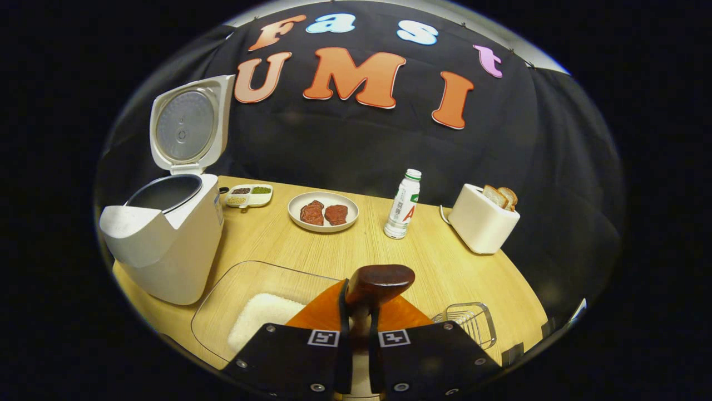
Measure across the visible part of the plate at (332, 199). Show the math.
Physical size ≈ 20.8 cm
Opposite edges: (288, 212), (358, 212)
Apparent size = 358 - 288 = 70 px
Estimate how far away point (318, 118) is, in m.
0.618
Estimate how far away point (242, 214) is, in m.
0.458
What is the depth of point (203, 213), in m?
0.214
